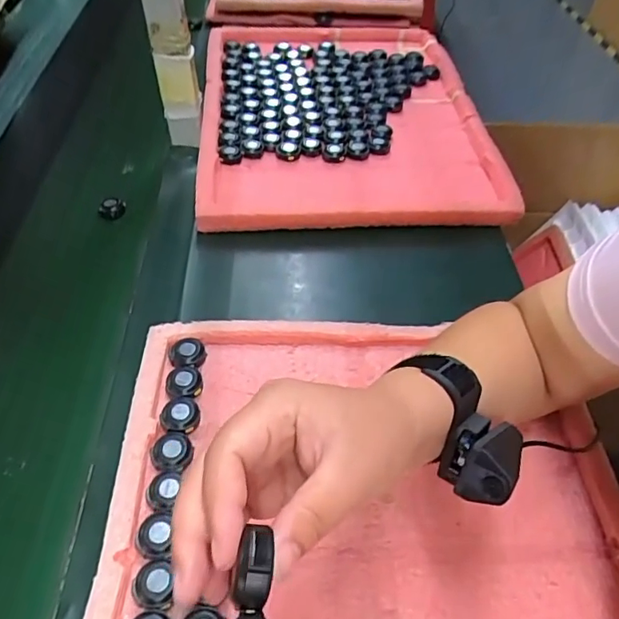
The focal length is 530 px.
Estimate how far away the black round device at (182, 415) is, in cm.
42.3
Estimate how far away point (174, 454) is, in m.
0.393
